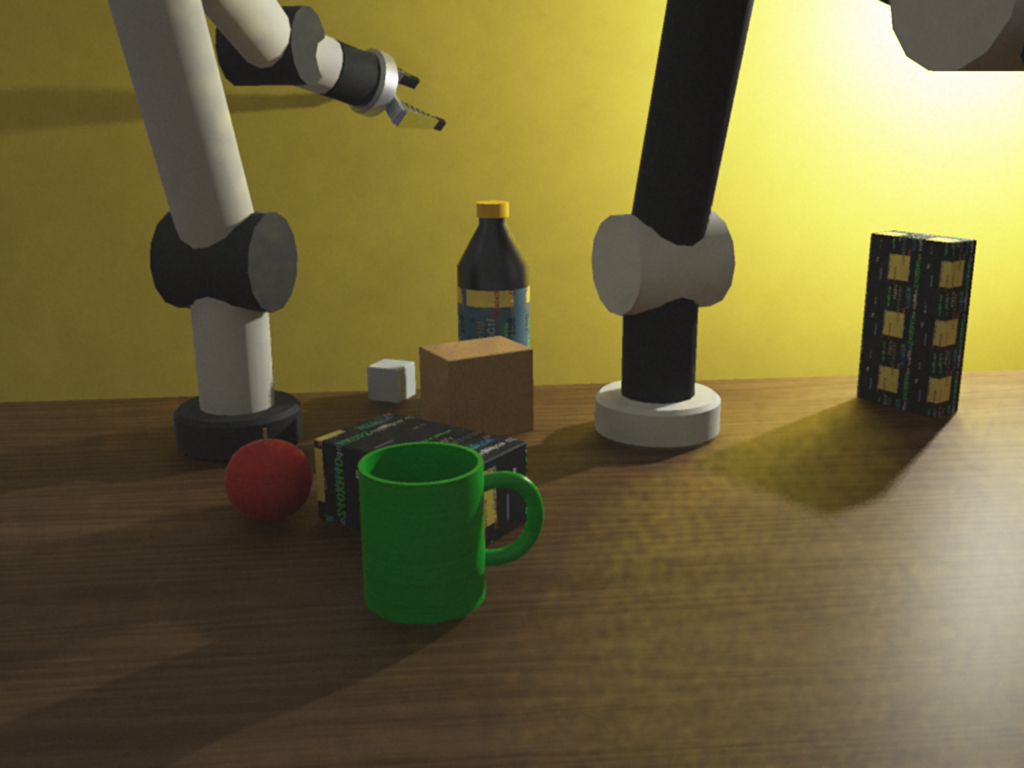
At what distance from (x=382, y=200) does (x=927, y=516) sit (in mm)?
841

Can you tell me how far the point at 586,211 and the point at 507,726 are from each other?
97.1cm

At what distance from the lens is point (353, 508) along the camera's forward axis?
70.5 centimetres

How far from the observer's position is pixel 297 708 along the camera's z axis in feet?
1.649

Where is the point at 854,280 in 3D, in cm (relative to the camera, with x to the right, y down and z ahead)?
(47.7, -14.4, 142.9)

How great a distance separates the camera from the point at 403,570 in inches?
22.61

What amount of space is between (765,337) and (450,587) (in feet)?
3.151

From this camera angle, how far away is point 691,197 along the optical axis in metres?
0.811

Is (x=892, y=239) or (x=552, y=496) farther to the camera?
(x=892, y=239)

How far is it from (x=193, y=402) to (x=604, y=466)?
0.358 metres

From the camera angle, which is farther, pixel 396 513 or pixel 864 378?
pixel 864 378

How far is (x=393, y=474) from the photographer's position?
62.4cm

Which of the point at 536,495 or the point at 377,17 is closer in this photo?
the point at 536,495

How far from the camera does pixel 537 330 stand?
1.407 metres

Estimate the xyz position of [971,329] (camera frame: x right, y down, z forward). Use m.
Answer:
(0.656, -0.078, 1.464)

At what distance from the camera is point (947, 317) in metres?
0.916

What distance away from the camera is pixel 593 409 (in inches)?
38.45
